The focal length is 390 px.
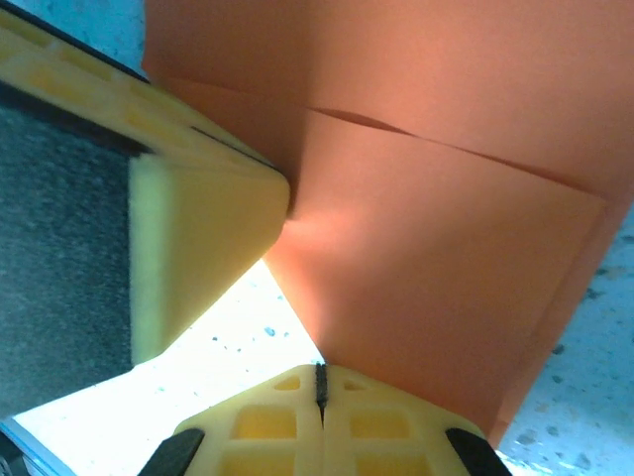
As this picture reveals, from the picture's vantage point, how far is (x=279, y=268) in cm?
9.2

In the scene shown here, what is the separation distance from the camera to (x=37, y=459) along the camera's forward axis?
28.4cm

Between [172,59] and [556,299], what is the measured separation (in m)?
0.091

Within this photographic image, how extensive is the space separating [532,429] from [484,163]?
0.178 ft

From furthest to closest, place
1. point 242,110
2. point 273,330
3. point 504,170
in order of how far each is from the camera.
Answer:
1. point 273,330
2. point 242,110
3. point 504,170

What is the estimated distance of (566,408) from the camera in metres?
0.071

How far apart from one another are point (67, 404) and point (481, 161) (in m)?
0.237

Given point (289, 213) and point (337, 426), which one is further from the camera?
point (289, 213)

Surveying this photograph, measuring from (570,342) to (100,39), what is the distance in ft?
0.400

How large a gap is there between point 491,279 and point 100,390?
0.593ft

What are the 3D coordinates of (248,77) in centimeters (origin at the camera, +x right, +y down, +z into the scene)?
(-1.4, -3.3, 7.8)

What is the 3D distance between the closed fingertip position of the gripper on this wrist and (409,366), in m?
0.022

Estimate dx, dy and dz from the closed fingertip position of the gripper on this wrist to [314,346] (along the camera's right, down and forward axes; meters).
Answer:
(-0.002, -0.008, 0.005)

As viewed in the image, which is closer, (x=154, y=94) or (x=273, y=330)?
(x=154, y=94)

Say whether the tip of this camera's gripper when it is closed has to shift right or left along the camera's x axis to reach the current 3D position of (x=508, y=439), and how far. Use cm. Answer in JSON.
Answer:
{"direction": "right", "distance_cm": 3.8}

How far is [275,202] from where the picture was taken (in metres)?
0.076

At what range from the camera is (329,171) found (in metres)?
0.076

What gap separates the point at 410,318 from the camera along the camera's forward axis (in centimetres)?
8.0

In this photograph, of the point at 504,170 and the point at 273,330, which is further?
the point at 273,330

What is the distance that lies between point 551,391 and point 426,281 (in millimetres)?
30

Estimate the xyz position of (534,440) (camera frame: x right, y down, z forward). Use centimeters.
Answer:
(4.3, 4.0, 7.7)

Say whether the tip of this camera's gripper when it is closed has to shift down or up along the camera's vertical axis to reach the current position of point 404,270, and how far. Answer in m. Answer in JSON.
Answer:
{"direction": "up", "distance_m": 0.029}

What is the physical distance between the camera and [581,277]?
6.2 cm

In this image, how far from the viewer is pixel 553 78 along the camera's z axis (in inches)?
2.13

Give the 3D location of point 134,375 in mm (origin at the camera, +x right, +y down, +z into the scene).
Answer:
(-74, 53, 154)

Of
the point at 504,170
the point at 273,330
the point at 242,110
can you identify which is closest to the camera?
the point at 504,170

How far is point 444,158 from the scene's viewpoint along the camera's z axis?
0.065 metres
